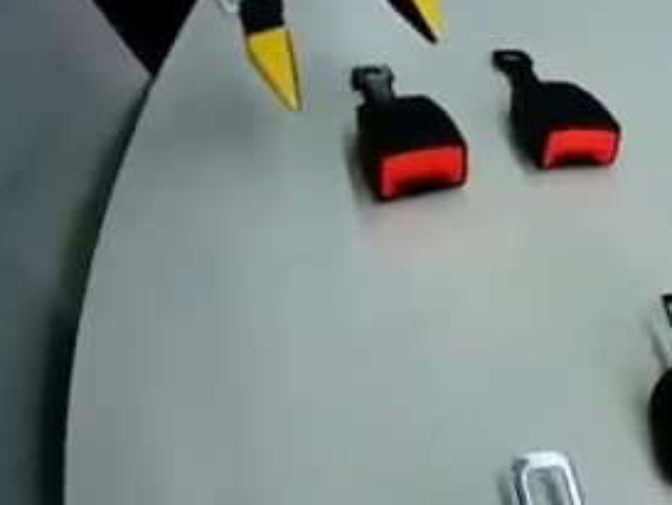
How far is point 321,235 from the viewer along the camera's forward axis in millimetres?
264

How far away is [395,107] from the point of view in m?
0.28

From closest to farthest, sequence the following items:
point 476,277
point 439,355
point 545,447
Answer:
point 545,447 → point 439,355 → point 476,277

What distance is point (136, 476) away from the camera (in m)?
0.19

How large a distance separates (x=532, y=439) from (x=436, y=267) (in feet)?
0.31

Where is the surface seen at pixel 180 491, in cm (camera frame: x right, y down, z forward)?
(-6.6, 8.6, 18.3)

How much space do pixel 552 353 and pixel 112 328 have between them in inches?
8.17

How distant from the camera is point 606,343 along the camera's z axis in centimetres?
19.9

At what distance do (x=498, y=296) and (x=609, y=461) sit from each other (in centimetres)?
8.8

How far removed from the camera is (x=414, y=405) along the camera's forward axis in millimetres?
193

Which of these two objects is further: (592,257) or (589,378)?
(592,257)

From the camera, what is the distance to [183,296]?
248 millimetres

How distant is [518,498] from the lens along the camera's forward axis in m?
0.16

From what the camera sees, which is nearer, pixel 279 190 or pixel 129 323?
pixel 129 323

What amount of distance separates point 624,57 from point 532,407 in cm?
35.8

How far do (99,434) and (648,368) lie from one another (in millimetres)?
242

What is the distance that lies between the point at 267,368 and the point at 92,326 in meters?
0.10

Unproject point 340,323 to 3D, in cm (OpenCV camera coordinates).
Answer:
(0.2, 3.0, 22.4)

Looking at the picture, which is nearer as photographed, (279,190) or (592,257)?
(592,257)

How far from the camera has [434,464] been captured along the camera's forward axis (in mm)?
176

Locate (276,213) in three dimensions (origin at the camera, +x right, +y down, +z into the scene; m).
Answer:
(-0.032, -0.021, 0.279)

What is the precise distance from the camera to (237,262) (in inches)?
10.19

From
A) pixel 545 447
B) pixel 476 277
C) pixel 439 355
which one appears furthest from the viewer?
pixel 476 277
